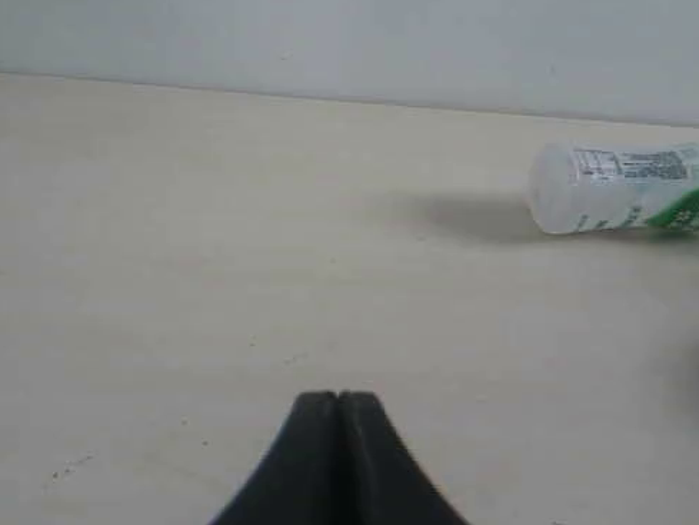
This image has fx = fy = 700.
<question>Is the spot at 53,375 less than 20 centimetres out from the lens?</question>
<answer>No.</answer>
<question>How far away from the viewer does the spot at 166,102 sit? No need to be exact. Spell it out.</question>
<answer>Sixty-three centimetres.</answer>
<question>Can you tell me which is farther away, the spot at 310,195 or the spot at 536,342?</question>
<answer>The spot at 310,195.</answer>
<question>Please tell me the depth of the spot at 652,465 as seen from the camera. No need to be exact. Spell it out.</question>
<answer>Thirty-five centimetres.</answer>
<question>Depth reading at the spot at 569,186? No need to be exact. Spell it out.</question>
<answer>Forty-seven centimetres.</answer>
